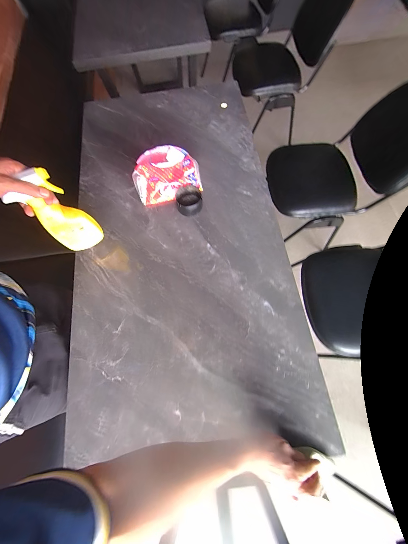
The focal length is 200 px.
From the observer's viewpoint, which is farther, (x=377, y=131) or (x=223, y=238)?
(x=377, y=131)

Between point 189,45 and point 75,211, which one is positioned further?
point 189,45

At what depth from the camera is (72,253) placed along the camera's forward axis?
1006 millimetres

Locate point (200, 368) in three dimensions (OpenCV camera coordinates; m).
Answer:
(-0.008, 0.231, 0.471)

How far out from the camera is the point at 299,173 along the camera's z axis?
1.27m

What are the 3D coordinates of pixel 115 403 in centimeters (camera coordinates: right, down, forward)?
(-20.6, 30.6, 45.7)

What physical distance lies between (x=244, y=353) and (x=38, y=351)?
46.5 cm

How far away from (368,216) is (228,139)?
141.5 cm

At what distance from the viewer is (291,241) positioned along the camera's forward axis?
1391 mm

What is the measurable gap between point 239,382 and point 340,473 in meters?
0.92

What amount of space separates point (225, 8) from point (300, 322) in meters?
2.29

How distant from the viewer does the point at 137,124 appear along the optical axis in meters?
0.73

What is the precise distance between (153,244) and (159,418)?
435mm

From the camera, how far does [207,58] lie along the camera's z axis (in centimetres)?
192.8

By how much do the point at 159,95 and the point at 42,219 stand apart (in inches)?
27.89

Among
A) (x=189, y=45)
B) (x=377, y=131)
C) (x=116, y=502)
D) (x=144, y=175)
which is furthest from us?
(x=377, y=131)

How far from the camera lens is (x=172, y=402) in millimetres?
453

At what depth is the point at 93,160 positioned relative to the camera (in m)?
0.69

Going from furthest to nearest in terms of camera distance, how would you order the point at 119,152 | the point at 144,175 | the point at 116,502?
the point at 119,152 → the point at 144,175 → the point at 116,502

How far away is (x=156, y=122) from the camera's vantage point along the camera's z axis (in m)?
0.72

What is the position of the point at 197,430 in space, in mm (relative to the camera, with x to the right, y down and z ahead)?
(-14, 349, 432)

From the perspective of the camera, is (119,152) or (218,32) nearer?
(119,152)

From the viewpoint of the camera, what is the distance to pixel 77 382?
1.545 feet
